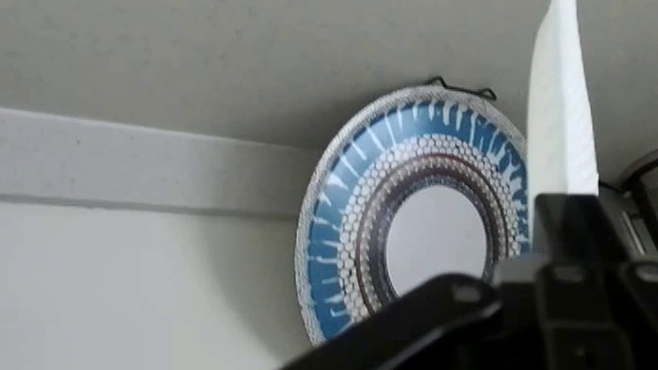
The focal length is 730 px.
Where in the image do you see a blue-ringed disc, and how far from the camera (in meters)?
(429, 232), 0.914 meters

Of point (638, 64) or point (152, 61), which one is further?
point (638, 64)

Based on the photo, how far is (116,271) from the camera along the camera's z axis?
2.623ft

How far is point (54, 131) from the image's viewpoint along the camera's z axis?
82.4 cm

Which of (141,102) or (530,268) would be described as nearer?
(530,268)

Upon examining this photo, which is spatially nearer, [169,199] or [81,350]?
[81,350]

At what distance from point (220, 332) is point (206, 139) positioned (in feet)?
0.782

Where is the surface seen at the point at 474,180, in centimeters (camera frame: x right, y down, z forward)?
(19.4, -0.6, 95.2)

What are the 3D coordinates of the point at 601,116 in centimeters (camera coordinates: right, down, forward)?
(41.8, -10.6, 106.9)

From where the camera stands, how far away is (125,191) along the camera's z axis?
835 mm

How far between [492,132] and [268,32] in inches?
13.84

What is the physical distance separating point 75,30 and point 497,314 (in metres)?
0.676

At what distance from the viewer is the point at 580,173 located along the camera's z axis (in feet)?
0.552

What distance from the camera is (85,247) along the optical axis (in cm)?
79.4

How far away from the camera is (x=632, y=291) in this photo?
4.63 inches

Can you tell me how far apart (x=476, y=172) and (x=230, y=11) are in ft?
1.303

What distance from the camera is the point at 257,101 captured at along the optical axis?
870 millimetres

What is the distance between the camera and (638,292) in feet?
0.382
